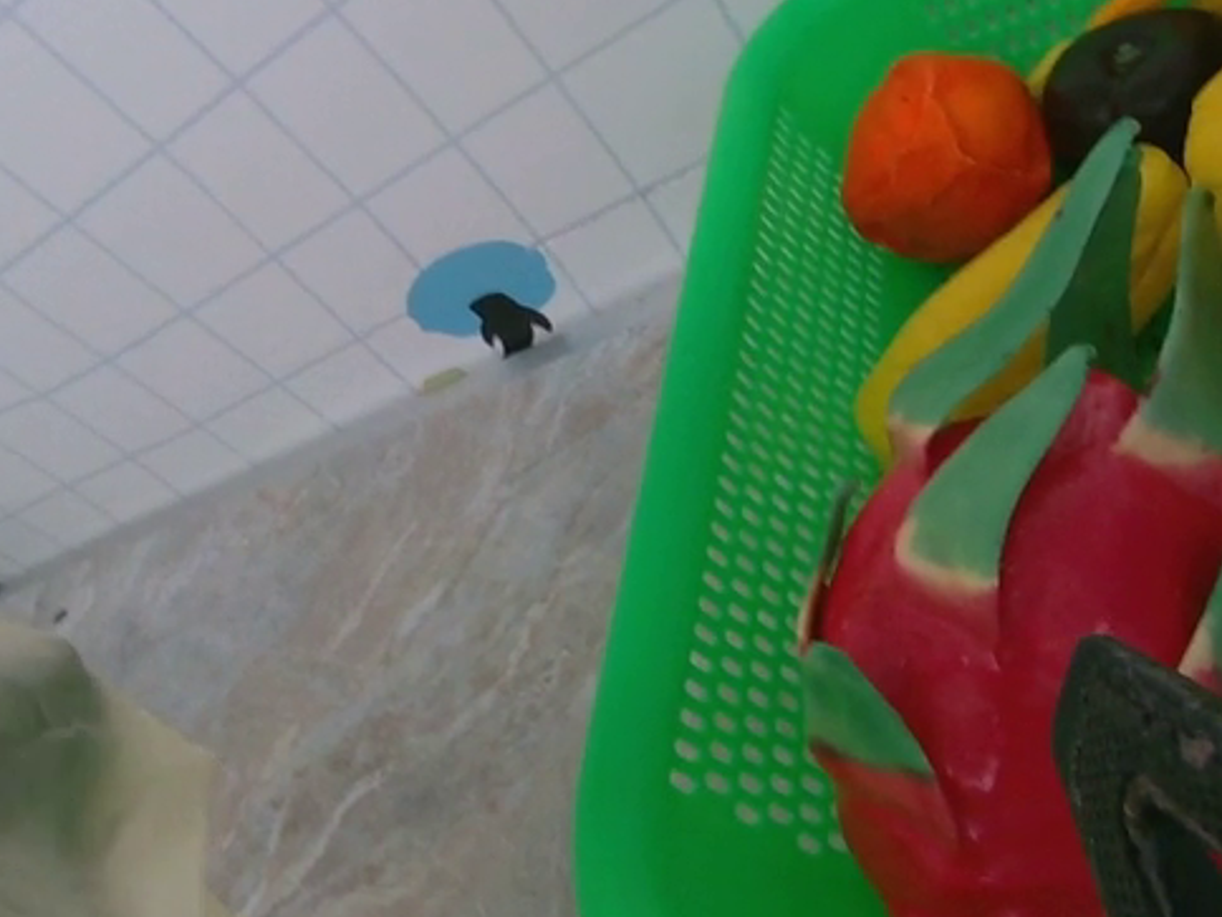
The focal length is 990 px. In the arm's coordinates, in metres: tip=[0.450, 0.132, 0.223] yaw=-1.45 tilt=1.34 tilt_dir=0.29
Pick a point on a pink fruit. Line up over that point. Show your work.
Pink fruit: at (1026, 562)
Where the gripper would land: below the image
Gap right in the image ~ 0.029 m
Gap up in the image ~ 0.062 m
Image right, in the arm's axes = (cos(yaw), sin(yaw)) = (cos(-1.45), sin(-1.45)) = (0.121, -0.993)
Image up, in the arm's axes = (-sin(yaw), cos(yaw)) = (0.993, 0.121)
Move = gap right * image right + gap up * image up = 0.029 * (0.121, -0.993) + 0.062 * (0.993, 0.121) = (0.065, -0.021) m
Target = tip + move = (0.450, 0.132) + (0.065, -0.021) = (0.515, 0.111) m
Distance to move = sqrt(0.065**2 + (-0.021)**2) = 0.068 m
Lined up before moving (within 0.02 m)? 0.068 >= 0.02, so no
